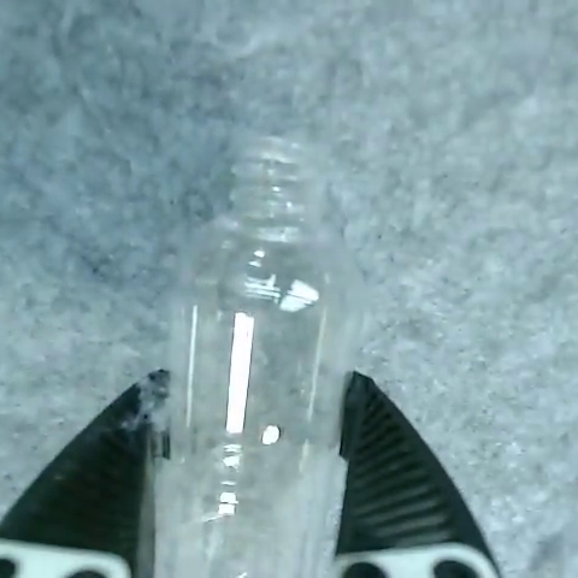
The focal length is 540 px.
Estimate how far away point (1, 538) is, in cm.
7.6
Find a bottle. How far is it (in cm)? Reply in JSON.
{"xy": [265, 318], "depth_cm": 12.5}
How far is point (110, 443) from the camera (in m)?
0.098
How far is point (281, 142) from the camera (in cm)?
12.0
